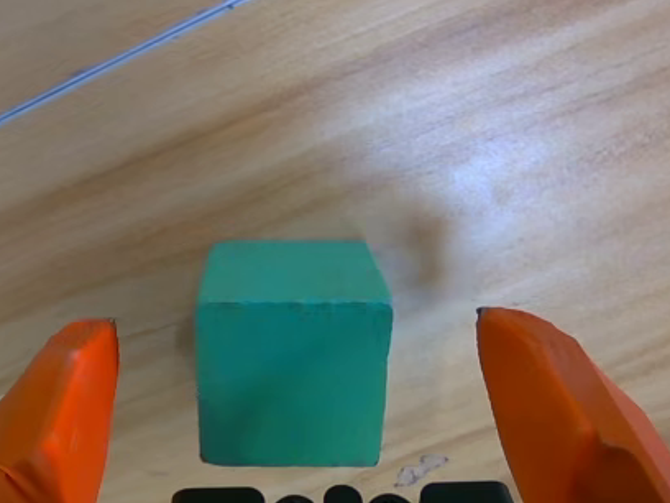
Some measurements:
How broad is the green cube, in cm? Return JSON.
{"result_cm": 3.9}
What's the z-distance of the green cube from the camera, in cm? Return JSON.
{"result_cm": 13.0}
